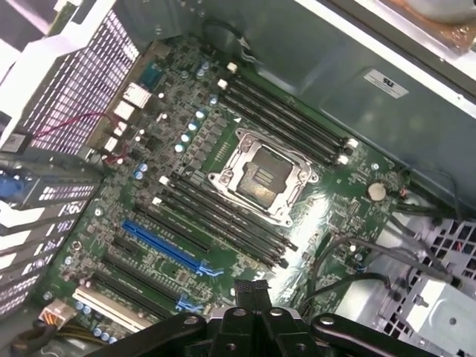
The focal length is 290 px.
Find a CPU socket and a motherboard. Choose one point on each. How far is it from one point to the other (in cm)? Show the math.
CPU socket: at (265, 176), depth ≈ 31.5 cm
Motherboard: at (236, 181), depth ≈ 31.0 cm
Gap across the image ≈ 3.1 cm
Depth gap = 31.5 − 31.0 = 0.5 cm
Distance = √(gap across the image² + depth gap²) = √(3.1² + 0.5²) = 3.1 cm
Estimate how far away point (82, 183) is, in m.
0.266
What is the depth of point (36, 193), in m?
0.203
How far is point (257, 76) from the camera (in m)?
0.318
